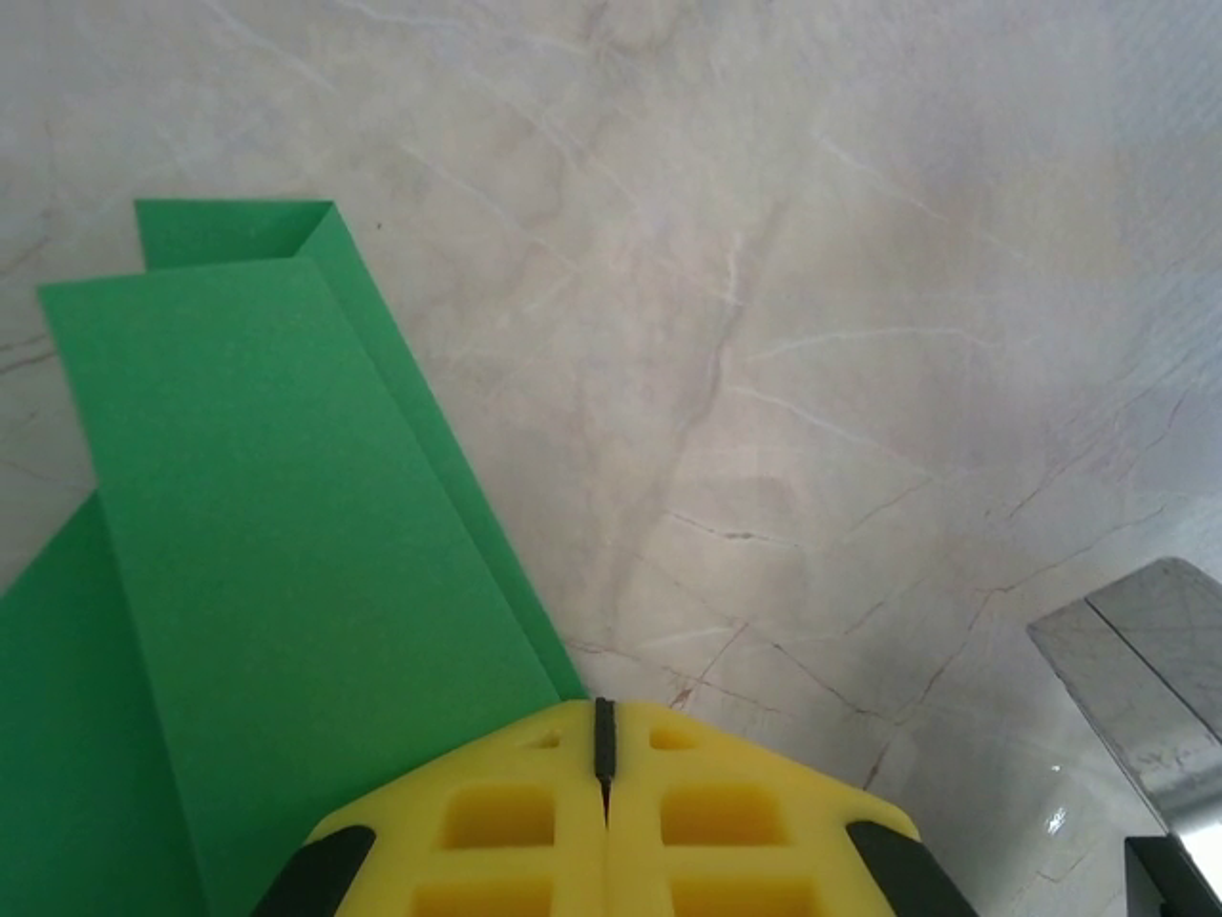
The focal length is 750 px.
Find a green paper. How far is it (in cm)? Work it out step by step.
Pixel: (308, 581)
Opposite edges: (235, 263), (378, 783)
Apparent size = √((378 - 235)² + (783 - 263)²) = 539 px
True size ≈ 4.9 cm
Distance = focal length × true size / apparent size = 750 × 4.9 / 539 = 6.8 cm
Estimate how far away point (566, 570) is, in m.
0.090
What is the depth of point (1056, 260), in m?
0.149
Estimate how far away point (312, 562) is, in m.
0.066
